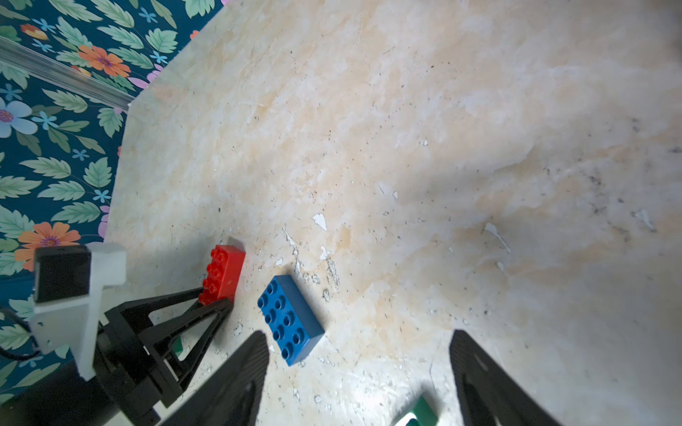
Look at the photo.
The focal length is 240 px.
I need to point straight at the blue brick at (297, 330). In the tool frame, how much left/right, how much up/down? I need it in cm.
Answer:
4.5 cm to the left and 8.1 cm down.
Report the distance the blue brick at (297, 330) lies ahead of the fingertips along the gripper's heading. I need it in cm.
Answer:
About 6.7 cm.
